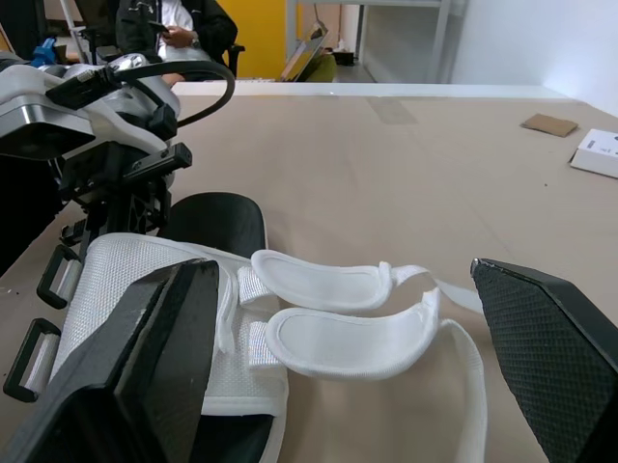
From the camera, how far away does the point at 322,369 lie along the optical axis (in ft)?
0.487

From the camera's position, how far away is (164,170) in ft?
0.742

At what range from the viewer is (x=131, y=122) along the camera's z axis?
242 mm

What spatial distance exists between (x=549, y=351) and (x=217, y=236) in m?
0.212

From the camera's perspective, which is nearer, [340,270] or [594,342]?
[594,342]

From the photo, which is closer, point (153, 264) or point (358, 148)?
point (153, 264)

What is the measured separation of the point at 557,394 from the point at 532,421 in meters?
0.011

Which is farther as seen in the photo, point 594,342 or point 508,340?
point 508,340

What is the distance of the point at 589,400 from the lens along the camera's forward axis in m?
0.060

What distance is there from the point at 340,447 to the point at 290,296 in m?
0.070

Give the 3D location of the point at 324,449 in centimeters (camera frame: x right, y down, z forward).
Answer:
(0.6, 9.4, 16.4)

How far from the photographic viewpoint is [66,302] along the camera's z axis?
7.01 inches

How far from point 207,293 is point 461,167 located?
0.388 metres

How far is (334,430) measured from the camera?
17.2 cm

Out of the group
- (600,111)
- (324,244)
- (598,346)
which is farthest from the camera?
(600,111)

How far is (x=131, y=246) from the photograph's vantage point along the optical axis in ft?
0.621

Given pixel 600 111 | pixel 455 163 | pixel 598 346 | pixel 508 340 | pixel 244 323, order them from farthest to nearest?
1. pixel 600 111
2. pixel 455 163
3. pixel 244 323
4. pixel 508 340
5. pixel 598 346

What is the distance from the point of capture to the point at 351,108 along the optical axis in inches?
23.36

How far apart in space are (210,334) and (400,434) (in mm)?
124

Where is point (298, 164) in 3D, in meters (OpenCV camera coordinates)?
(-0.012, -0.074, 0.400)

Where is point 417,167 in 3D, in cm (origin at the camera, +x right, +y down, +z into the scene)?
(11.7, -7.3, 41.2)

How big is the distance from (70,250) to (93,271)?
27mm

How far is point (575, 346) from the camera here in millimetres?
64
